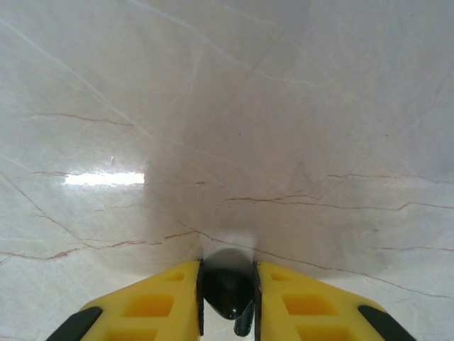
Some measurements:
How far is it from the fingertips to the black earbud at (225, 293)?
The fingertips are 6mm from the black earbud at (225, 293).
